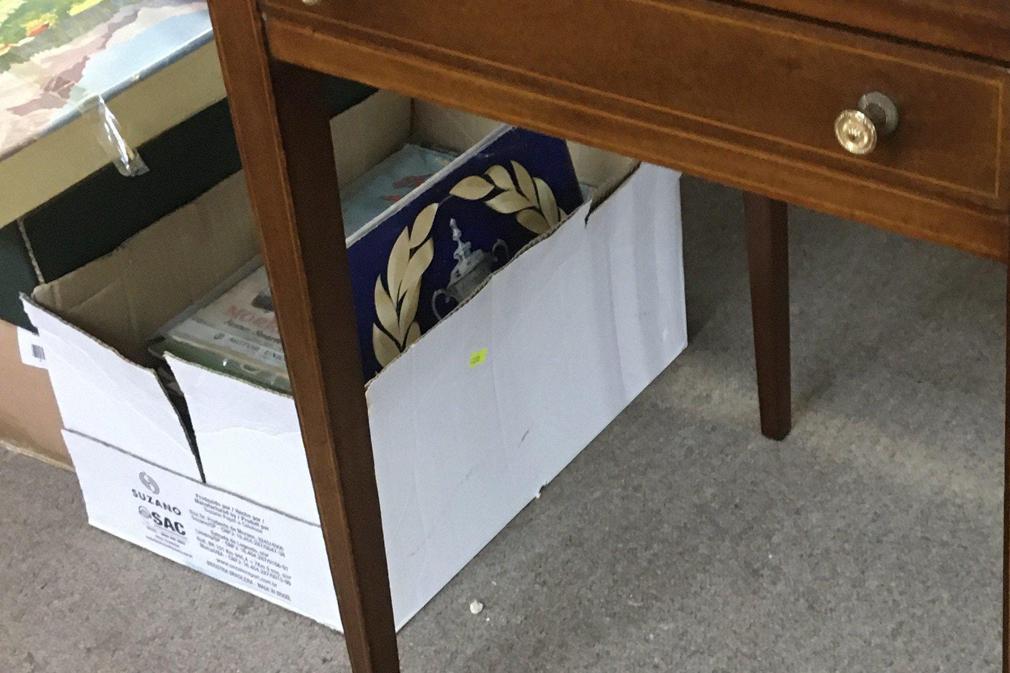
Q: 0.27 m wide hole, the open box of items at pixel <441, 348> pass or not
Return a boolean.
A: false
